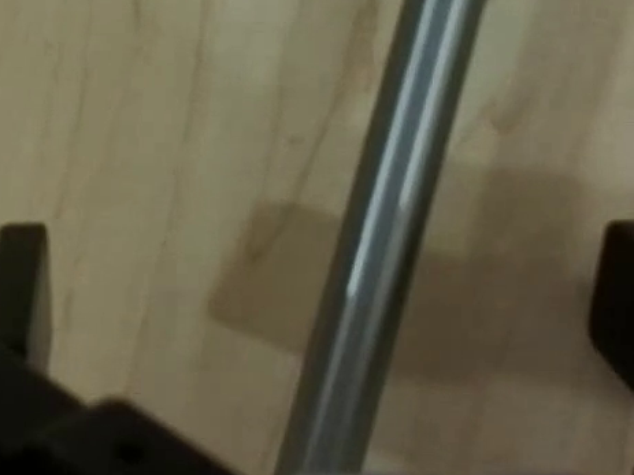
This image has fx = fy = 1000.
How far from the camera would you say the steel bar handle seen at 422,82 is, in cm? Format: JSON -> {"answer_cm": 15.4}
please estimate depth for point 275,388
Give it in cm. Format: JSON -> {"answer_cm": 18.0}
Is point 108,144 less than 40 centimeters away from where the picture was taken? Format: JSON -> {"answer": true}
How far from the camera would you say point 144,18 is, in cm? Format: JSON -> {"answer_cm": 19.4}
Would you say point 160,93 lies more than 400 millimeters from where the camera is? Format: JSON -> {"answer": false}
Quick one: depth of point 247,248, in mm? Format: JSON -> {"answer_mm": 184}
